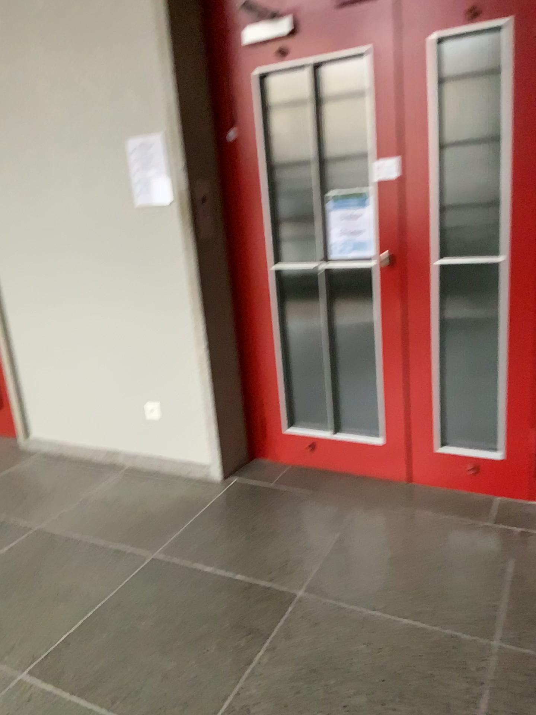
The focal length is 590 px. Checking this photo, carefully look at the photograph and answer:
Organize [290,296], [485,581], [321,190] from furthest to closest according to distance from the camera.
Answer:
[290,296]
[321,190]
[485,581]

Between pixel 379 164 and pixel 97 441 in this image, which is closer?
pixel 379 164

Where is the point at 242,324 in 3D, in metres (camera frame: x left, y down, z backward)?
(0.12, -0.13, -3.09)

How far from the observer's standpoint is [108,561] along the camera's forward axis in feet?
8.07

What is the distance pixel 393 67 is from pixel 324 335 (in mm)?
1205

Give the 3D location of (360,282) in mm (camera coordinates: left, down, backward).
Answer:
(-429, -310, -2721)

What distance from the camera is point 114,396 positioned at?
3.29 m

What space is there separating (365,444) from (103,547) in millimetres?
1310

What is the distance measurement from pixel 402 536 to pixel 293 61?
209 cm

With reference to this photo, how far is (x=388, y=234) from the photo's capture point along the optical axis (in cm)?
259

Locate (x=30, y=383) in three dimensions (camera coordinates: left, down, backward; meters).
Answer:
(1.43, 0.20, -3.58)

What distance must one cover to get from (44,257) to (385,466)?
2.13 m

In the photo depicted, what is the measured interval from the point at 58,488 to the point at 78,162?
1.70m

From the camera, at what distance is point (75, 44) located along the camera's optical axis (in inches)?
110

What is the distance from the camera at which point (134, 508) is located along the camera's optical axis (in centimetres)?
288

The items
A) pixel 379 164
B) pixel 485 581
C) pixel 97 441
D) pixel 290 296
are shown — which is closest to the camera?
pixel 485 581

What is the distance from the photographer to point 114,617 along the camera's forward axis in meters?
2.12

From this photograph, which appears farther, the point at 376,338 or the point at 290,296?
the point at 290,296

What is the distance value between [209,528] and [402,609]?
955 millimetres

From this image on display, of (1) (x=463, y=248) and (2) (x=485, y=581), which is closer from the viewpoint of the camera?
(2) (x=485, y=581)

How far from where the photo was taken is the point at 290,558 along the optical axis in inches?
93.3

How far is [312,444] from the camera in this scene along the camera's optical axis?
3.07 metres

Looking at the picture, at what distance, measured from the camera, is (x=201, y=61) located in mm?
2734
